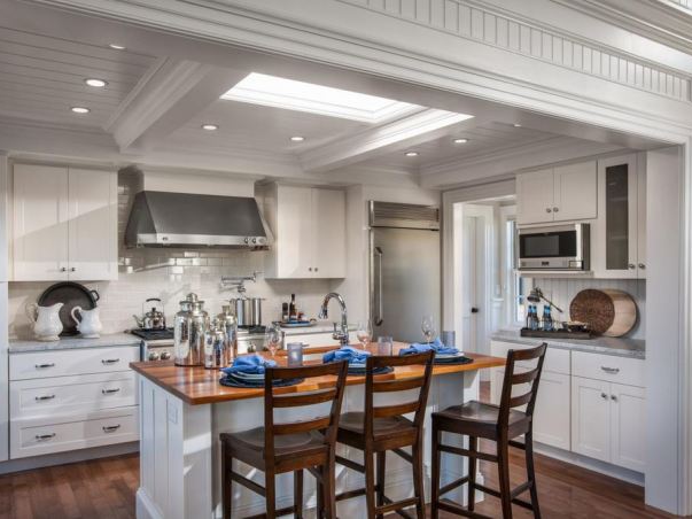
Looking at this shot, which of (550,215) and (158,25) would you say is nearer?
(158,25)

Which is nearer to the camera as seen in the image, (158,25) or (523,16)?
(158,25)

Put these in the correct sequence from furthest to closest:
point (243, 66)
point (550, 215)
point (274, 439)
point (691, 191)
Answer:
point (550, 215), point (691, 191), point (274, 439), point (243, 66)

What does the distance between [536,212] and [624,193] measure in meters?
0.75

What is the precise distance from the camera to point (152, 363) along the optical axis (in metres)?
3.42

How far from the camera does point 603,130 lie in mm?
3227

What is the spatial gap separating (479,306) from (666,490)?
4022 mm

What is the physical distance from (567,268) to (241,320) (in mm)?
2906

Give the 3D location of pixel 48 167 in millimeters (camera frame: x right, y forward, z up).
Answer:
(-2313, 4772, 719)

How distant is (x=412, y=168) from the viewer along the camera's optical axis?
19.8 feet

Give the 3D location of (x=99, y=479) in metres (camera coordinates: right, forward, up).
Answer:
(-1.70, 4.22, -1.51)

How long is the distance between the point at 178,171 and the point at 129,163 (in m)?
0.45

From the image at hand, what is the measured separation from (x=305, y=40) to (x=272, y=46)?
0.44 feet

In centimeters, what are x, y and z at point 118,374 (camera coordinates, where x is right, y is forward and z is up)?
(-174, 470, -88)

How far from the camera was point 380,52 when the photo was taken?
7.68 ft

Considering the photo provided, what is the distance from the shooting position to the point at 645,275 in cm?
415

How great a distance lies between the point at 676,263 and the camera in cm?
359

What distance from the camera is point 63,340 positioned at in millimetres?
4674

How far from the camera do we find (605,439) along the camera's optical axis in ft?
13.6

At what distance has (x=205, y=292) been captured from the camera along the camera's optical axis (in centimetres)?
570

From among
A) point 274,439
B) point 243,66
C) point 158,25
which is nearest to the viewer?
point 158,25

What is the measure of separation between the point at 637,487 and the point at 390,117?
2.93 meters
